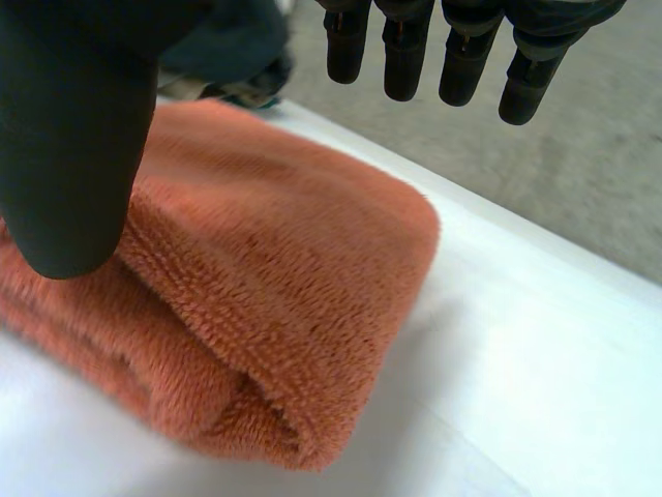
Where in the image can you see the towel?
[291,300]

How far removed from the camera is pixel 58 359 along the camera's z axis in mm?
130

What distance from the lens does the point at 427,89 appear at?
67.0 cm

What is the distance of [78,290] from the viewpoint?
124 millimetres
